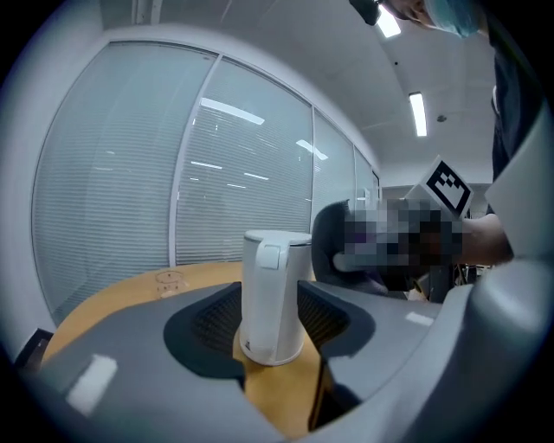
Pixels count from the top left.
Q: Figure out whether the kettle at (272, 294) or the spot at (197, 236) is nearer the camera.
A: The kettle at (272, 294)
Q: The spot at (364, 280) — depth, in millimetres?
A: 121mm
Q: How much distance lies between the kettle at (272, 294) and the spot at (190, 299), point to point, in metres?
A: 0.083m
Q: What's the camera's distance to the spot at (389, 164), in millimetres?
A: 2687mm
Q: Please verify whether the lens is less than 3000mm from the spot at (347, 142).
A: Yes
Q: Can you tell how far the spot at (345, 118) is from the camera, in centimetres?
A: 174.3cm
